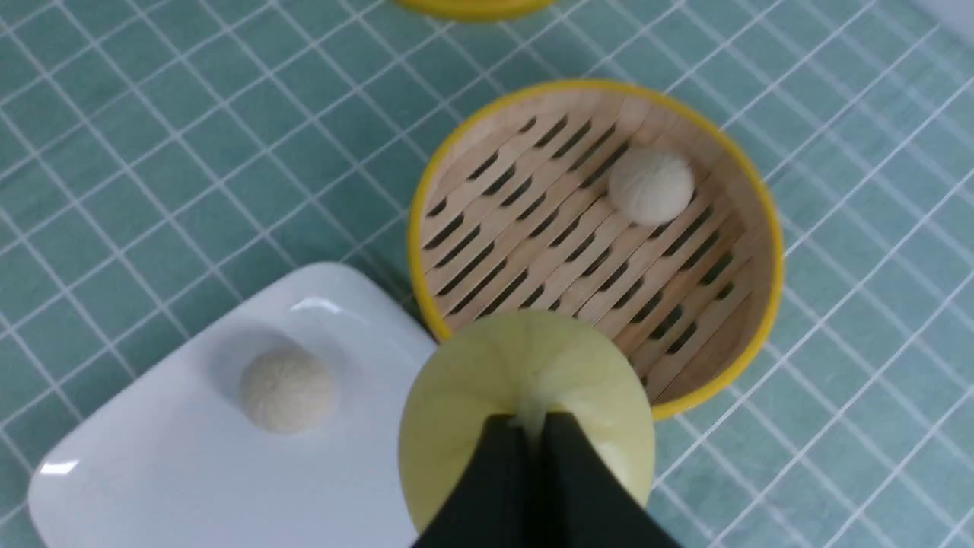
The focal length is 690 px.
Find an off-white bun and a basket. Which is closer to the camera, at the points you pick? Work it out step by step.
Off-white bun: at (285, 383), depth ≈ 39.1 cm
Basket: at (522, 240), depth ≈ 44.4 cm
Comparison: 39.1 < 44.4
Answer: off-white bun
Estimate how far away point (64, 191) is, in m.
0.46
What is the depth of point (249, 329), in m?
0.43
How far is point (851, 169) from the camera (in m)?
0.50
